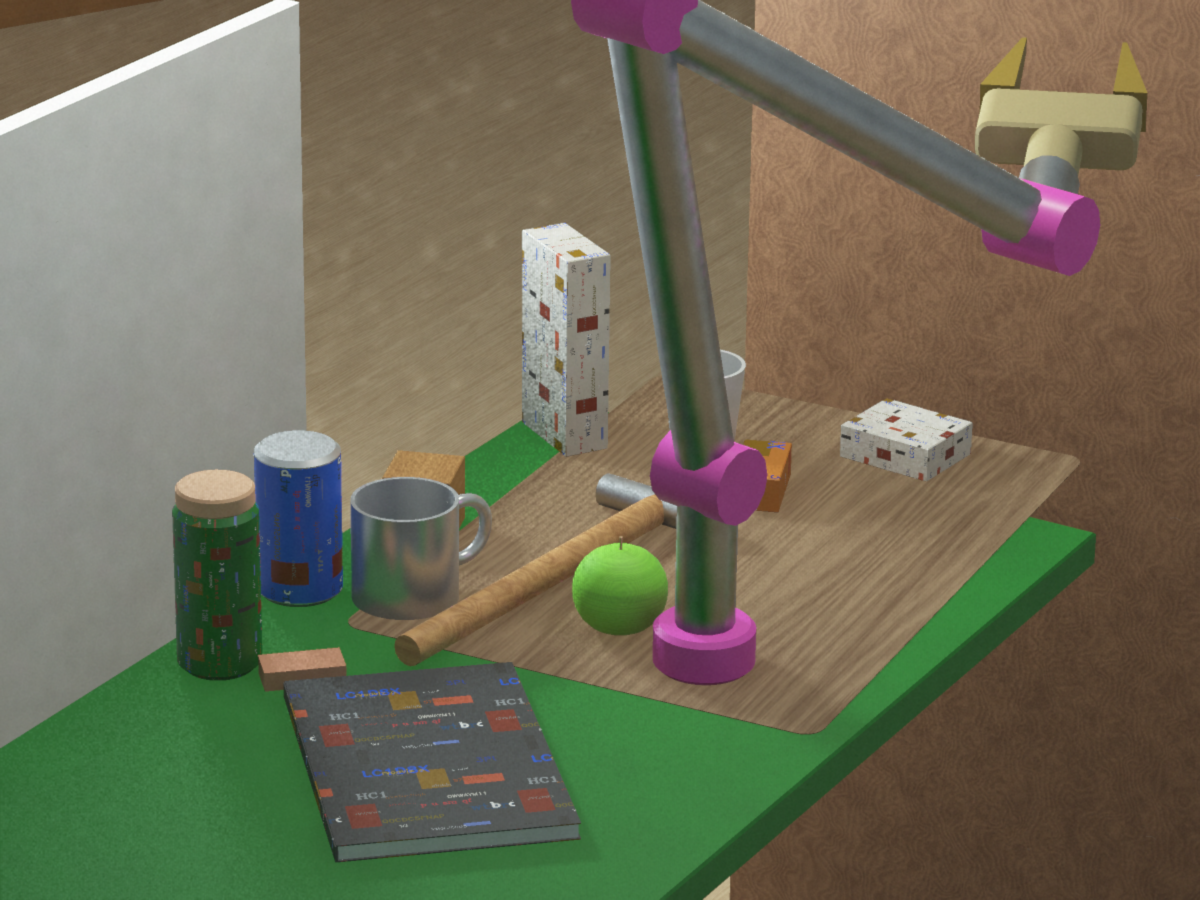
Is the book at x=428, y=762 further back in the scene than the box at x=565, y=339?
No
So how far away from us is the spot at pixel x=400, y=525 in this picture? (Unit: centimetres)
About 307 centimetres
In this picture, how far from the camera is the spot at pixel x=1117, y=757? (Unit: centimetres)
About 376 centimetres
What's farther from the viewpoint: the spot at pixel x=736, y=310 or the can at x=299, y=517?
The spot at pixel x=736, y=310
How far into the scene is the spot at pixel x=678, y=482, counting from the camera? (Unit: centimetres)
About 296 centimetres
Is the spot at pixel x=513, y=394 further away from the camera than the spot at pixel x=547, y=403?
Yes
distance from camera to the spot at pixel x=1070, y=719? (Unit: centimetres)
About 378 centimetres
